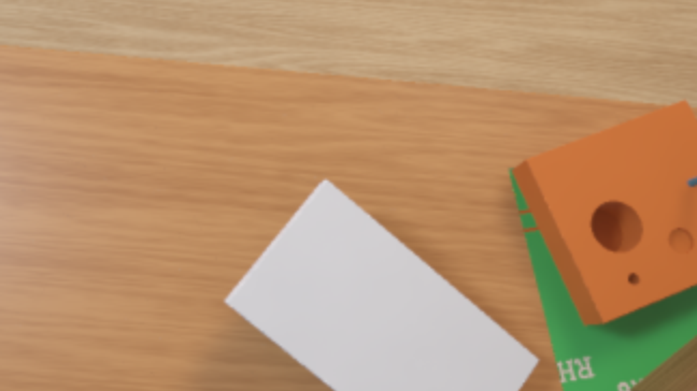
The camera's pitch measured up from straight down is 16°.
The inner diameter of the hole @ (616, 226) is 3.3 centimeters.
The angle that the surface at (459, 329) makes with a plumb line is 79°.
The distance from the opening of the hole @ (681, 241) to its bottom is 0.4 centimeters.
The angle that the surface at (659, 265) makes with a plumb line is 90°.
